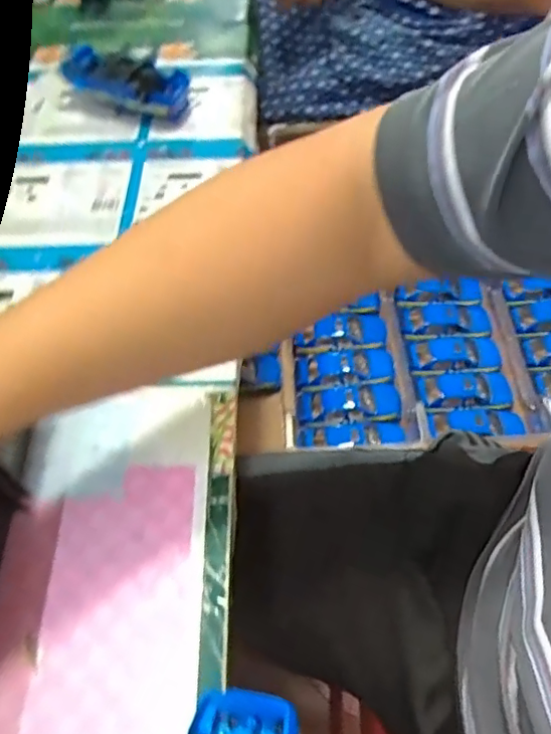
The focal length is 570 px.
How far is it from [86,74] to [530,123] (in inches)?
22.60

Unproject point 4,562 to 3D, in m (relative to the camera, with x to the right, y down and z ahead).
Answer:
(-0.167, 0.120, 0.350)

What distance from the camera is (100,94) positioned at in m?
0.632

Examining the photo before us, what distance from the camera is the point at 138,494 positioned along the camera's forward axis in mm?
374

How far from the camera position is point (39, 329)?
0.875ft

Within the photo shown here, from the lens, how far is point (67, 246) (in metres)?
0.515

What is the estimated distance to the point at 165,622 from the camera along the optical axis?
0.335 meters

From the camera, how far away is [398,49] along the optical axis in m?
0.965

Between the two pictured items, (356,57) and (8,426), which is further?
(356,57)

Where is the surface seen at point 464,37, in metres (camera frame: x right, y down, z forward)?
(0.312, -0.544, 0.939)

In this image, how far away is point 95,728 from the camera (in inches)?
12.06

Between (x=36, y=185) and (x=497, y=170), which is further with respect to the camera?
(x=36, y=185)

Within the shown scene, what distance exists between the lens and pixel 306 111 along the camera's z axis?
3.428ft

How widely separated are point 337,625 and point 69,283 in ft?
1.082

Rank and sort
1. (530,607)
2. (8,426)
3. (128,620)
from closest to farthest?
(8,426)
(530,607)
(128,620)

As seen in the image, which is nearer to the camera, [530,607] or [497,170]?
[497,170]

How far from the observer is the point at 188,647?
329mm

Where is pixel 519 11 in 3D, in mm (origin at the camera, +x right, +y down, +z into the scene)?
(324, -472, 755)

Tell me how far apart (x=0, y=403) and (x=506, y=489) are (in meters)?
0.362

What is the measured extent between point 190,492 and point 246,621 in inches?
5.89

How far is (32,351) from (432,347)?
0.599 meters

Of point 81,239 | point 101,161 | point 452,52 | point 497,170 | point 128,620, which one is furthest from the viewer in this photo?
point 452,52

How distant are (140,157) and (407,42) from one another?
616 millimetres
